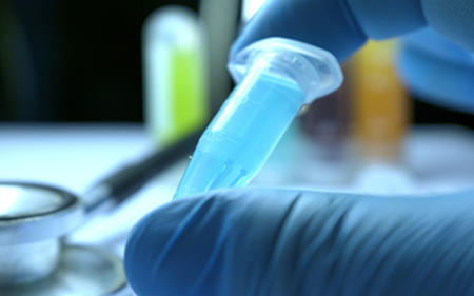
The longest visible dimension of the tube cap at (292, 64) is fifteen millimetres.
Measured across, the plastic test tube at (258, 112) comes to eleven millimetres.
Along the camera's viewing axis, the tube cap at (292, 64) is one hundred thirty millimetres out.
